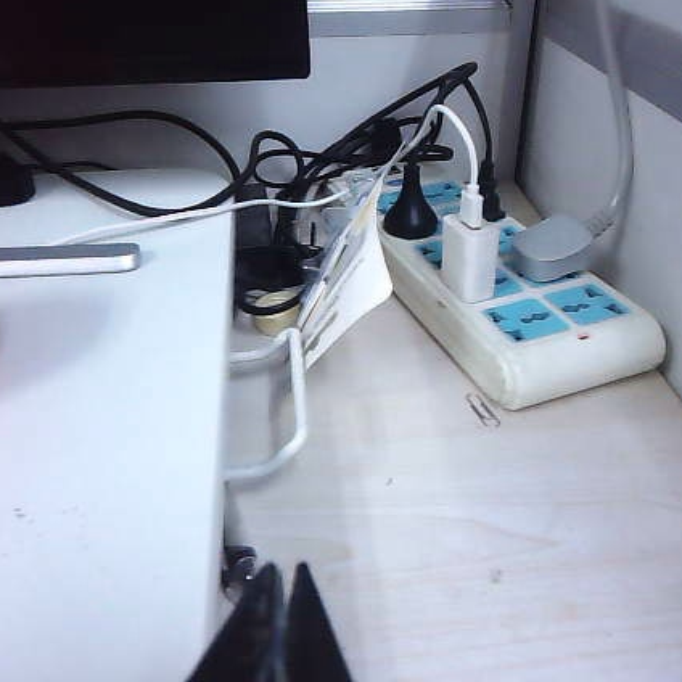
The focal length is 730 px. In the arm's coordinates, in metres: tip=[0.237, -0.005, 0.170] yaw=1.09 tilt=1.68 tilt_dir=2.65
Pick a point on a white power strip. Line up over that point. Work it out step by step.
White power strip: at (525, 306)
Going straight down, the gripper lands: below the picture
Offset right in the picture ~ 0.097 m
Offset up in the picture ~ 0.300 m
Picture right, in the arm's axes = (cos(yaw), sin(yaw)) = (cos(1.09), sin(1.09)) = (0.462, 0.887)
Picture up, in the arm's axes = (-sin(yaw), cos(yaw)) = (-0.887, 0.462)
Move = offset right * picture right + offset up * picture up = 0.097 * (0.462, 0.887) + 0.300 * (-0.887, 0.462) = (-0.221, 0.225) m
Goal = tip + move = (0.237, -0.005) + (-0.221, 0.225) = (0.016, 0.220) m
Length of the move = sqrt((-0.221)**2 + 0.225**2) = 0.315 m
Already lined up (within 0.02 m)? 0.315 >= 0.02, so no
